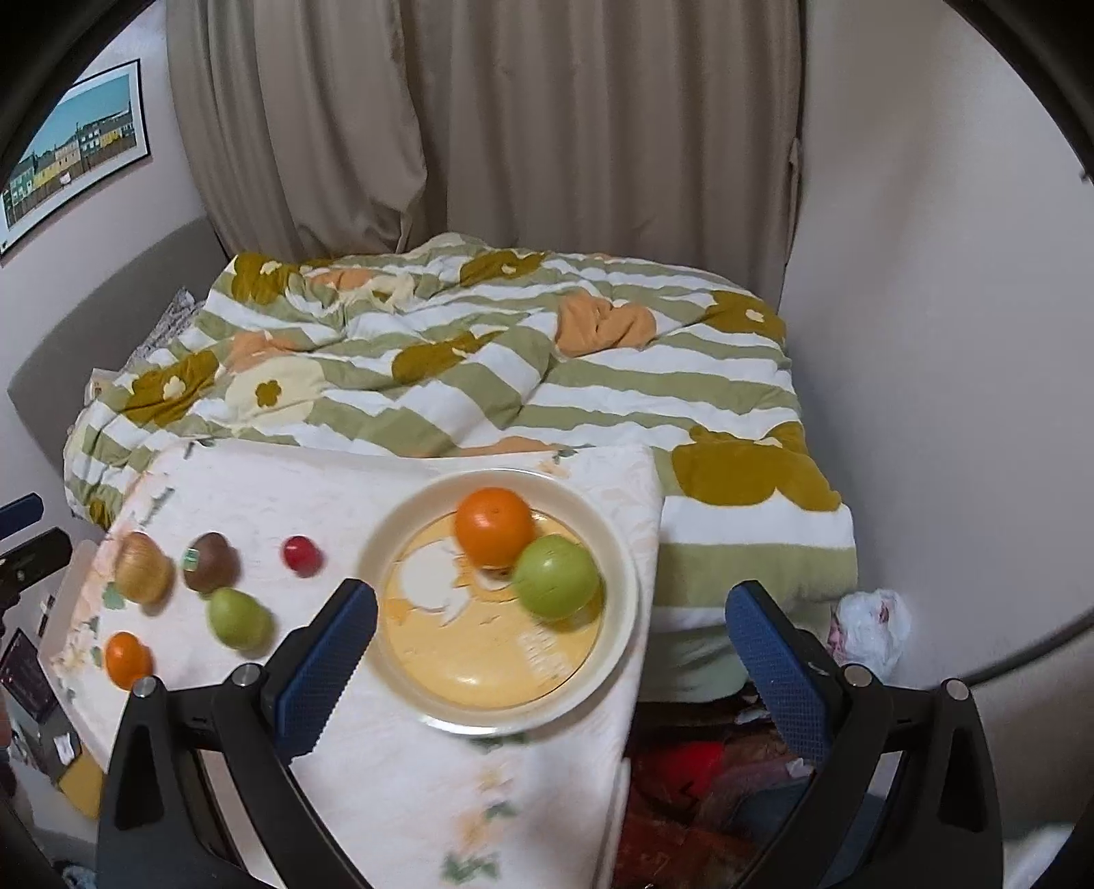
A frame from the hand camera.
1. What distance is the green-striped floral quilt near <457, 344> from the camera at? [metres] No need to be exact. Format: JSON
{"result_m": 0.78}
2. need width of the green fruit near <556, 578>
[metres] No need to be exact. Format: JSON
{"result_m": 0.05}
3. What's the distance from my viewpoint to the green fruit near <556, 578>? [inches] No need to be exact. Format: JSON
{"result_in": 10}
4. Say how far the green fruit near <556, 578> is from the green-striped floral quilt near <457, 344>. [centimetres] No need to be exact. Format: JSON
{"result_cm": 64}
